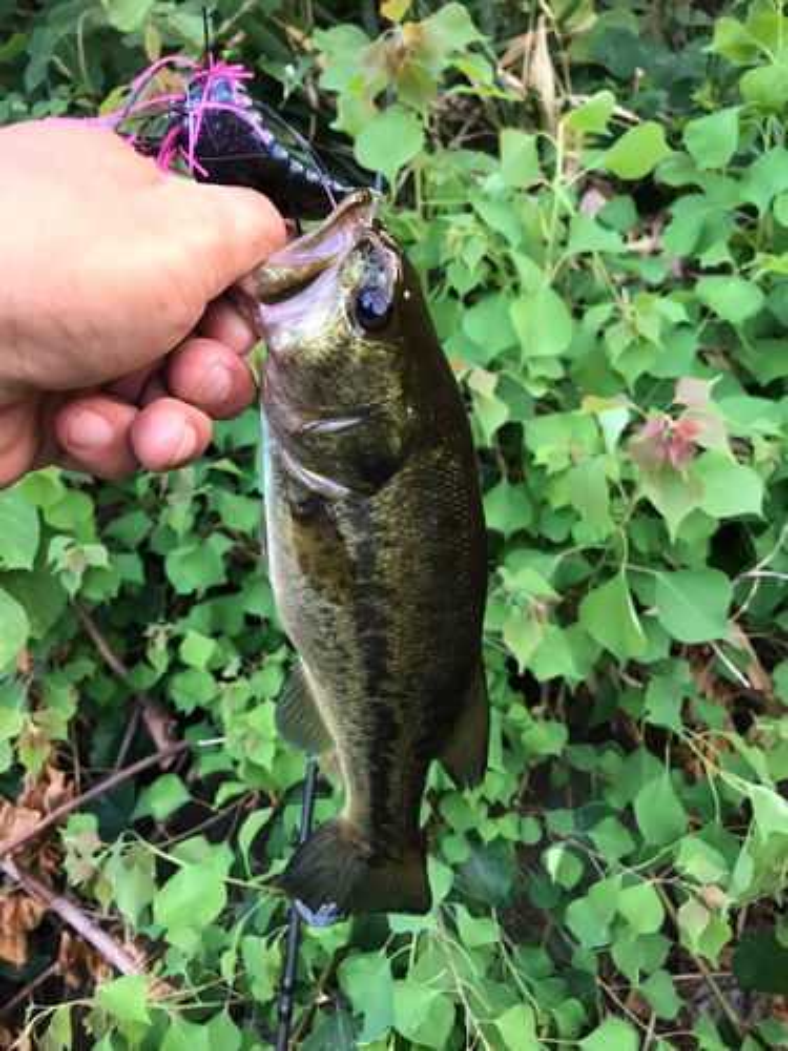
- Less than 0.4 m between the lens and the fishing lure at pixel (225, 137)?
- Yep.
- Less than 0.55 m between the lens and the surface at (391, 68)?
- Yep.
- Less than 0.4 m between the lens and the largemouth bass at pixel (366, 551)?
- Yep.
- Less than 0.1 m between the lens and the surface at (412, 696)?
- Nope.
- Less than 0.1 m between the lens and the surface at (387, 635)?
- Nope.
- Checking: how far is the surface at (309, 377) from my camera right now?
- 22.2 cm.
